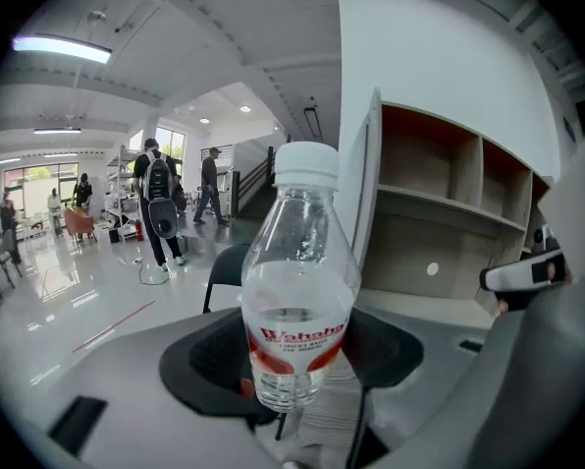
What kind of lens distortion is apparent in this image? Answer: Wide-angle, fisheye-style distortion
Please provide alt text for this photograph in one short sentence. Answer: A clear Wahaha bottle with a white cap stands in the foreground of a bright indoor space with people in the background.
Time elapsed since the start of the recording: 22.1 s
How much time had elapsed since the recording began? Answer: 22.1 seconds
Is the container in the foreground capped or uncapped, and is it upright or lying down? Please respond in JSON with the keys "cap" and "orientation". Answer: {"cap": "capped", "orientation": "upright"}
please estimate depth for the bottle near <294, 303> Answer: 5.3cm
